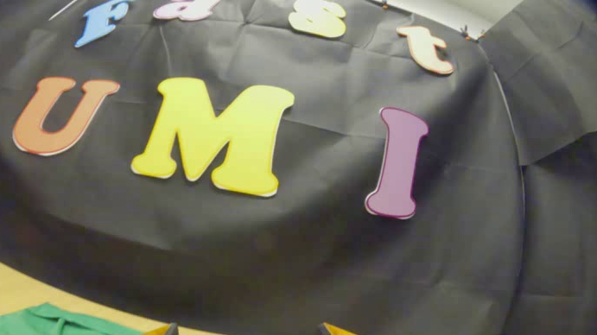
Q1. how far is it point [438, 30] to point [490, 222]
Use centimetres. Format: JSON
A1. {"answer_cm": 89.6}

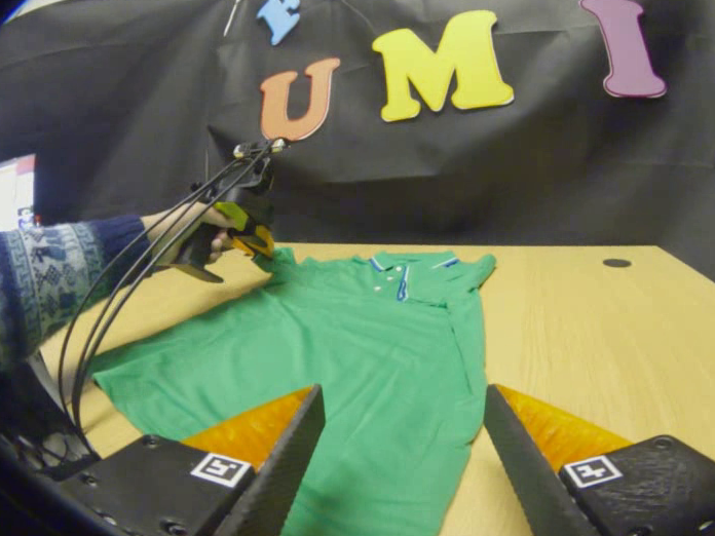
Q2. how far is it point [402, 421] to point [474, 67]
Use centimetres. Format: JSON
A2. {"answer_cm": 78.1}

